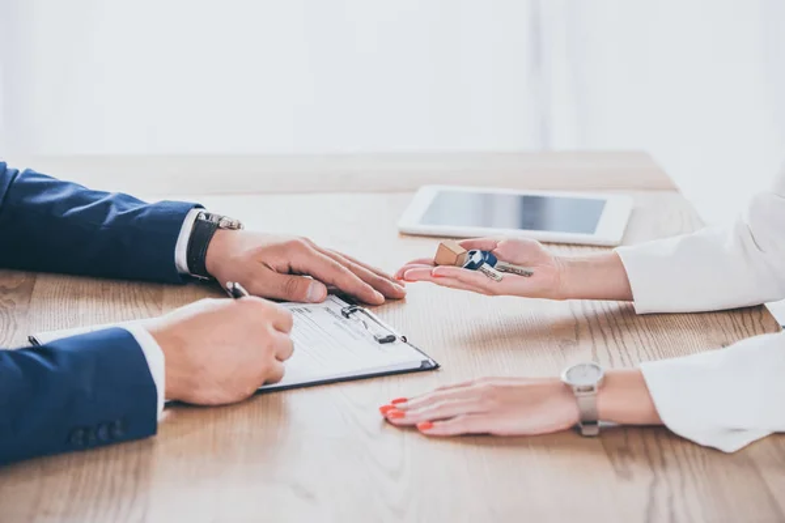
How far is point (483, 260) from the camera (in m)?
1.61
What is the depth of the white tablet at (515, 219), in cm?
193.2
